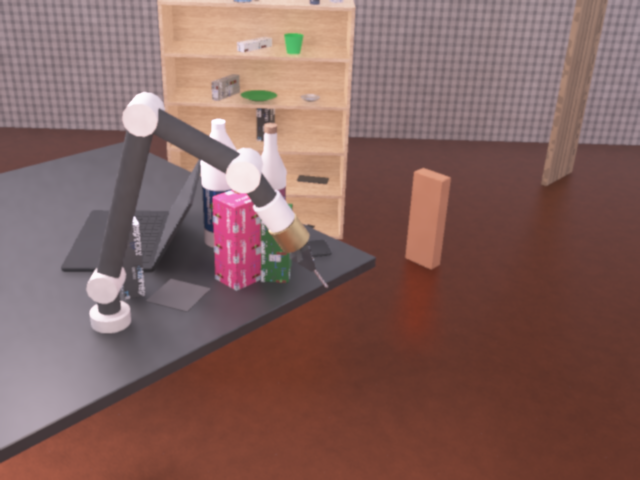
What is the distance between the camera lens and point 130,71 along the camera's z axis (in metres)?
4.644

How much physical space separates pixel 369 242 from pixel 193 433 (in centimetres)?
149.8

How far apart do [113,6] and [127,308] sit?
349.0 cm

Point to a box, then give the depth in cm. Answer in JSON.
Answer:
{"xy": [236, 240], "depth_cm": 155.6}

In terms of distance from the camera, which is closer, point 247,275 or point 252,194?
point 252,194

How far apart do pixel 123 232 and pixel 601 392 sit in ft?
6.220

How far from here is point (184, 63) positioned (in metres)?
3.376

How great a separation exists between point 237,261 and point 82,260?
38.8 centimetres

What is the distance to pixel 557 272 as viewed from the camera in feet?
10.875

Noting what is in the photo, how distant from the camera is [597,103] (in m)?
4.789

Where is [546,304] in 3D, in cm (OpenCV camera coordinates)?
(96.0, 27.4, 306.5)

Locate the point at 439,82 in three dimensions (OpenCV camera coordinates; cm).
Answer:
(77.8, -102.6, 470.8)

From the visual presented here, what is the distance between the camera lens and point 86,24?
4.504 m

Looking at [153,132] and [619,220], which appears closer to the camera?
[153,132]

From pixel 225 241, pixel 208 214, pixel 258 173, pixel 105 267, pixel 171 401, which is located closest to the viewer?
pixel 258 173

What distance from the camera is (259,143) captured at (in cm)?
340.2

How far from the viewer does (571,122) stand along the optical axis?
417.0 cm

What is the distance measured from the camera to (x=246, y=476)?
2149 mm
